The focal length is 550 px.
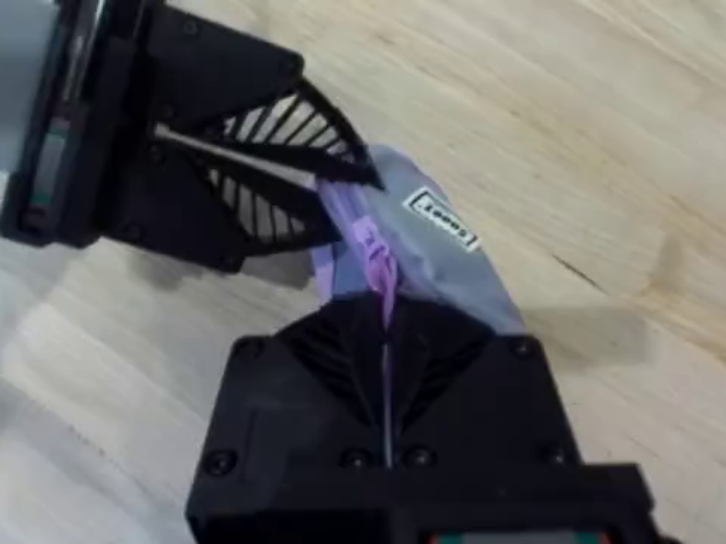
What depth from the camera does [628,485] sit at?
9.8 centimetres

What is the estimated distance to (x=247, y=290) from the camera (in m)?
0.314

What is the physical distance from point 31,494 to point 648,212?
0.373 metres

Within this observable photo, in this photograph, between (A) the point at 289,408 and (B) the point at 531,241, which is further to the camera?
(B) the point at 531,241

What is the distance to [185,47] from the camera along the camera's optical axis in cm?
19.1

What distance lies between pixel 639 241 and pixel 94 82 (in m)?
0.273

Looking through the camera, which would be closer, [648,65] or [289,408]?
[289,408]

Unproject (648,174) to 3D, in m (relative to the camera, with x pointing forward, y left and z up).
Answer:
(0.307, -0.161, 0.055)

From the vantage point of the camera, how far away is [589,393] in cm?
29.5

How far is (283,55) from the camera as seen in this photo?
19.5 cm

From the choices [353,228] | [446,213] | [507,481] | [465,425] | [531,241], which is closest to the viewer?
[507,481]

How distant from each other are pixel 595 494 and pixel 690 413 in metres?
0.239

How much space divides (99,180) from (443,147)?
0.191 m

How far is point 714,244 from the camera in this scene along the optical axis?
0.300m

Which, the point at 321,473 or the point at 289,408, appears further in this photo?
the point at 289,408

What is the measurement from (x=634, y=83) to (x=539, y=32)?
63 millimetres

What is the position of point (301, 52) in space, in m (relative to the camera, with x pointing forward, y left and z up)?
(0.329, 0.036, 0.131)

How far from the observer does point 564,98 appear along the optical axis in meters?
0.315

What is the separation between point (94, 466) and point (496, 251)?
0.820 feet

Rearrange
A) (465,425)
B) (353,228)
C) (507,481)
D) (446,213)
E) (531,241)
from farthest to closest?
(531,241)
(446,213)
(353,228)
(465,425)
(507,481)

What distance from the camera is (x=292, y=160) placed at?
0.733 ft

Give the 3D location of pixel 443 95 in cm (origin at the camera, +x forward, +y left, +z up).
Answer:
(32.0, -4.7, 10.3)

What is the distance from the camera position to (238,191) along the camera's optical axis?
0.746ft
